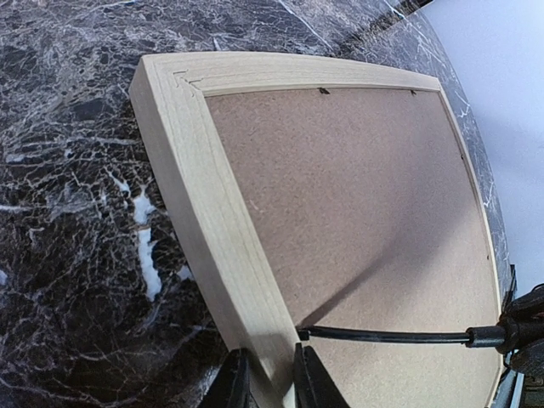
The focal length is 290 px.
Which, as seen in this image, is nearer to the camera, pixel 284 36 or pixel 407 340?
pixel 407 340

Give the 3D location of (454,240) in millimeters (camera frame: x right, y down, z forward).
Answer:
(169, 31, 221)

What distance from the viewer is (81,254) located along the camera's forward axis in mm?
85

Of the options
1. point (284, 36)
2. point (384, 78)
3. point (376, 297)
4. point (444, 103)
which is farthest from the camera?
point (444, 103)

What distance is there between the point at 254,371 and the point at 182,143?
3.21 inches

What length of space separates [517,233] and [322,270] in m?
0.675

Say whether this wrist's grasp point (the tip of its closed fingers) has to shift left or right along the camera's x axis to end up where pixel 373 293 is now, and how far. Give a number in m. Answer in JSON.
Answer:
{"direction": "right", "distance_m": 0.054}

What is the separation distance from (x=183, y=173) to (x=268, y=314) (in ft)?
0.175

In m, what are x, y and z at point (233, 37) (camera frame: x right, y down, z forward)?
(-0.017, -0.093, 0.144)

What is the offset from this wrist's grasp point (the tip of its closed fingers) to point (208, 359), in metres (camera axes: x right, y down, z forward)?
(-0.024, 0.007, 0.010)

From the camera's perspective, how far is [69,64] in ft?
0.298

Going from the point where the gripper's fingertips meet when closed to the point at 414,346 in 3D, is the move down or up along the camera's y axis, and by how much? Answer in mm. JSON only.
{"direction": "down", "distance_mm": 35}

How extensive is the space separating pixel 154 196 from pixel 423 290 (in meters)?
0.174

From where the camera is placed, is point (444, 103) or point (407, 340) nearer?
point (407, 340)

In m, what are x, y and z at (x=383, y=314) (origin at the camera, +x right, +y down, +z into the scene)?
(0.064, 0.058, 0.140)

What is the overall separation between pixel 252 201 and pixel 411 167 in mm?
144

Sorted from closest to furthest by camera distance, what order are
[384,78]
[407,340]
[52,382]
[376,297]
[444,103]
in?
[52,382], [407,340], [376,297], [384,78], [444,103]

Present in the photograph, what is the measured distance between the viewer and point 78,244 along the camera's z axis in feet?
0.278

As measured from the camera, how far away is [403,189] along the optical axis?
17.8 cm

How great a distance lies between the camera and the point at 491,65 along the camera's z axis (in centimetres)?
48.1

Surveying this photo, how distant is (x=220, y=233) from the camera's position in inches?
3.55

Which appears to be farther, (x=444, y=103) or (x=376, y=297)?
(x=444, y=103)

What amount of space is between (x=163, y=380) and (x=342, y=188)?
116 millimetres

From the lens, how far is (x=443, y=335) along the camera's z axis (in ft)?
0.300

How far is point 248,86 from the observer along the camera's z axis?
0.111 m

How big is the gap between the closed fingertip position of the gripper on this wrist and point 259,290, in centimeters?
2.6

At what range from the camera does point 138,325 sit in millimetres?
91
